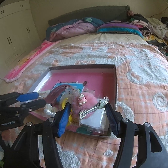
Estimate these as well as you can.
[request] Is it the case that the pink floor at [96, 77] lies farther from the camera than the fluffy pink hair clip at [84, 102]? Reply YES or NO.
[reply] YES
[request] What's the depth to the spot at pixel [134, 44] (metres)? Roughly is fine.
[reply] Estimated at 0.43 metres.
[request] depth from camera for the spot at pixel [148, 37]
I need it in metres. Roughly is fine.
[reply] Roughly 0.83 metres.
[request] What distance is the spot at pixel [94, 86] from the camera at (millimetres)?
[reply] It's 249 millimetres away.
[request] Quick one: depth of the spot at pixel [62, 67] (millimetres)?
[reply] About 333 millimetres.
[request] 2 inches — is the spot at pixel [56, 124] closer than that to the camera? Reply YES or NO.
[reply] NO
